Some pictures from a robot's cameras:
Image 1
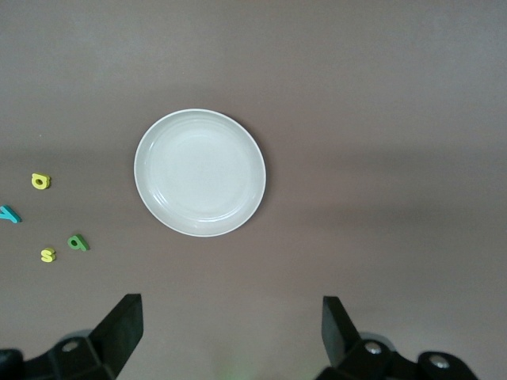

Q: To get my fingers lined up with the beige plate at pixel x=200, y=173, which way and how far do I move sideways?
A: Should be 7.3 centimetres left.
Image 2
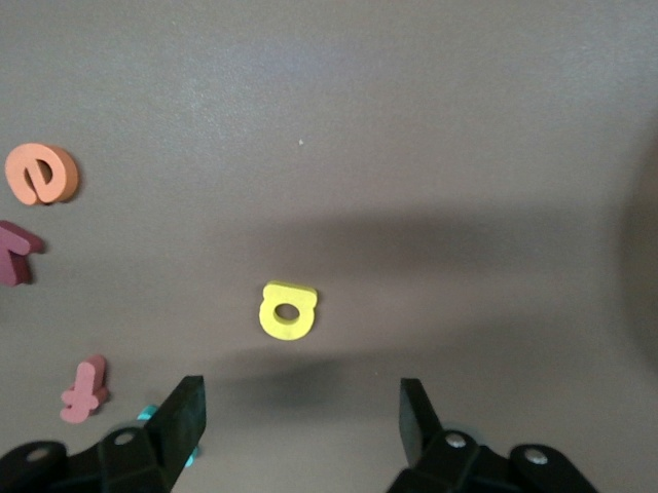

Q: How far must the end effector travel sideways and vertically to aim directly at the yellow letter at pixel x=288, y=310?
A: 0.9 centimetres left and 2.8 centimetres up.
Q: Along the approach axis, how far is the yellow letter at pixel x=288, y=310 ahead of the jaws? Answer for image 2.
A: I'd say 2.6 centimetres.
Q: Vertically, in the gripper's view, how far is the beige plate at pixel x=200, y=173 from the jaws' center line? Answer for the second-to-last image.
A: Move 5.0 centimetres up.
